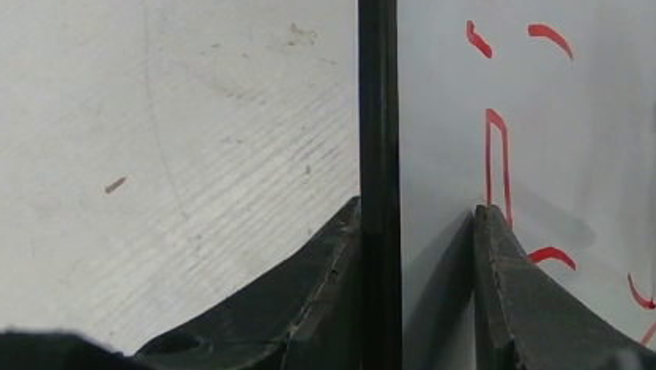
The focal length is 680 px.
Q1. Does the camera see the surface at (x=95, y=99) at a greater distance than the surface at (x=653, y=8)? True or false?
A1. true

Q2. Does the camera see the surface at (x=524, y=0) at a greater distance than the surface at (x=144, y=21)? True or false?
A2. false

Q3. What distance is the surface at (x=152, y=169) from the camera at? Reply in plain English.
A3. I'd say 37.8 cm.

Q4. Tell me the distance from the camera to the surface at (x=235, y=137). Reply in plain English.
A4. That's 37.7 cm.

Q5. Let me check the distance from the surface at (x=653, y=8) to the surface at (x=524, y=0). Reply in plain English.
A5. Estimated: 17.6 cm.

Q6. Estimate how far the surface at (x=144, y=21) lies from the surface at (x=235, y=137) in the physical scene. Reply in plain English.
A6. Around 7.9 cm, point to point.

